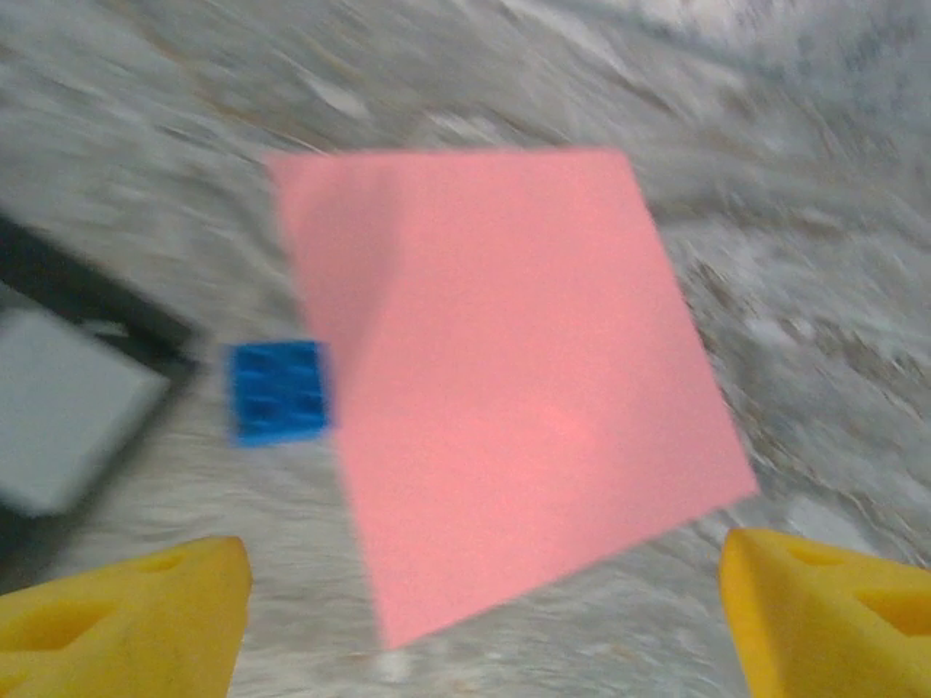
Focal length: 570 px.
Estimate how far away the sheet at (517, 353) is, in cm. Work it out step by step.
Actual size ≈ 19.8 cm
Edge pixels: (467, 151), (571, 572)
Apparent size = √((571 - 467)² + (572 - 151)²) = 434 px
Distance = focal length × actual size / apparent size = 570 × 19.8 / 434 = 26.0 cm
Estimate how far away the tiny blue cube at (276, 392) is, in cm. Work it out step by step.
Actual size ≈ 3.1 cm
Edge pixels: (229, 396), (328, 389)
Apparent size = √((328 - 229)² + (396 - 389)²) = 99 px
Distance = focal length × actual size / apparent size = 570 × 3.1 / 99 = 17.8 cm
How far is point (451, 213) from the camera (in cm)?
26.5
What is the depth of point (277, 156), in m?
0.239
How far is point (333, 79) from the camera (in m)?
0.263
